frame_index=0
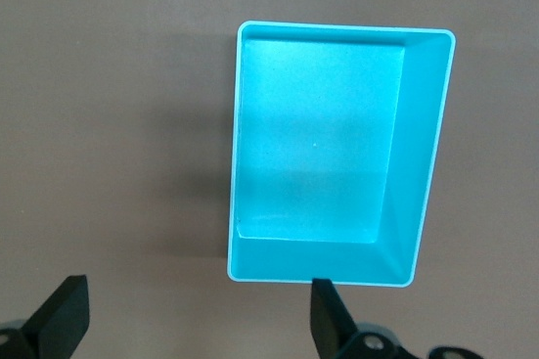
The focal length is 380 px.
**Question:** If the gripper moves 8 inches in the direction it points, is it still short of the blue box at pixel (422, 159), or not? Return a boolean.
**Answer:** true

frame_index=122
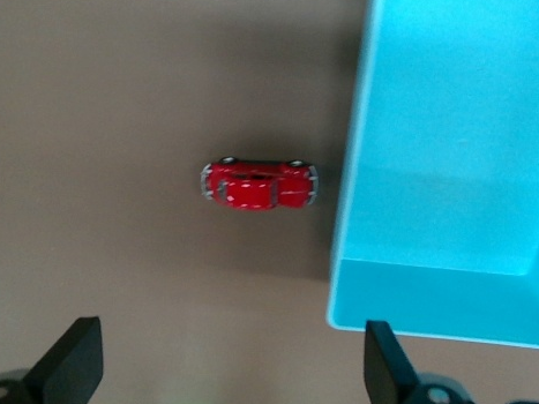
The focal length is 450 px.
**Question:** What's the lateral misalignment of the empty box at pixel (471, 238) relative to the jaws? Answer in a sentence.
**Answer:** The lateral move that lines the hand up with the empty box at pixel (471, 238) is 9.0 inches to the right.

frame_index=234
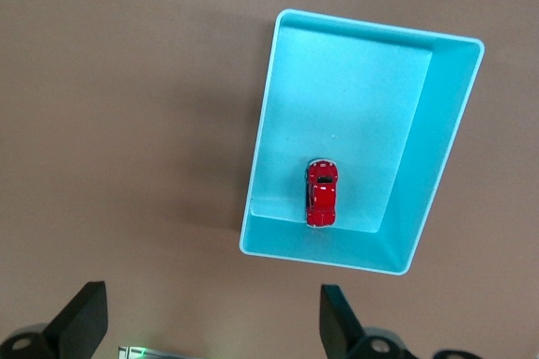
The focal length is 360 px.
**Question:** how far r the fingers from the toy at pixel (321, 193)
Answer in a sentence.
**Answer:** The gap from the gripper tips to the toy at pixel (321, 193) is around 15.7 inches.

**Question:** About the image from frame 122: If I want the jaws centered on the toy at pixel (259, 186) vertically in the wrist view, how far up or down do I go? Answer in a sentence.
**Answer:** In the tool frame, the up-or-down offset from the tool line to the toy at pixel (259, 186) is 0.5 inches up.

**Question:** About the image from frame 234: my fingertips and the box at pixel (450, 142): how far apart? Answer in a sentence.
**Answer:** The gap between the jaw tips and the box at pixel (450, 142) is about 15.0 inches.

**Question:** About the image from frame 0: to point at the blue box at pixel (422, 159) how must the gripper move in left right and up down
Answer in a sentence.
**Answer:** Depth aside, aligning with the blue box at pixel (422, 159) needs a move of 9.7 inches to the right and 0.6 inches up.

